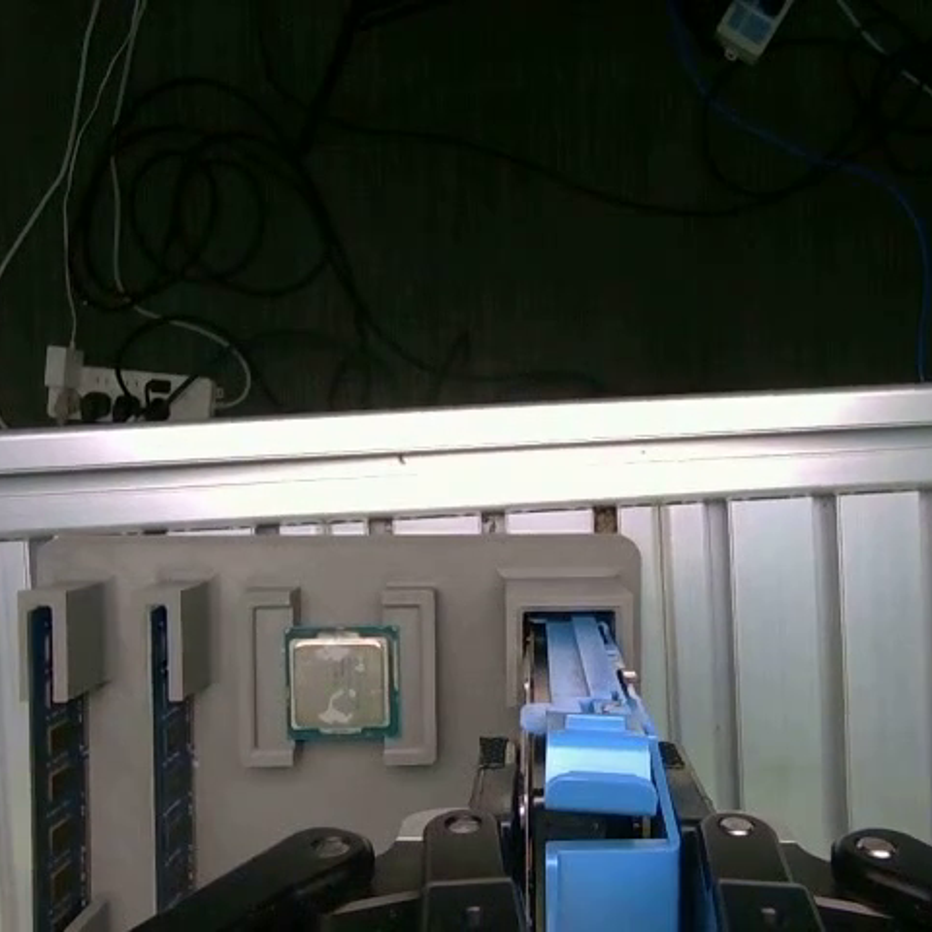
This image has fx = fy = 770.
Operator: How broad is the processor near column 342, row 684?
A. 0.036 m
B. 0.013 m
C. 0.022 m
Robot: A
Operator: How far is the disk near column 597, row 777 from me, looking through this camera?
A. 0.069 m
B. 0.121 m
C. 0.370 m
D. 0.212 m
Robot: B
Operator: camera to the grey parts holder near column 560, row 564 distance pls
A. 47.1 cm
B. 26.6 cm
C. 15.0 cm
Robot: B
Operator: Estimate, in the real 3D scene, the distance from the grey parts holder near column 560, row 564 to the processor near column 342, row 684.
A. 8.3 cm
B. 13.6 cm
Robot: A
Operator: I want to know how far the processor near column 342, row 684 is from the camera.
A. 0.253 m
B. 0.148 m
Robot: A
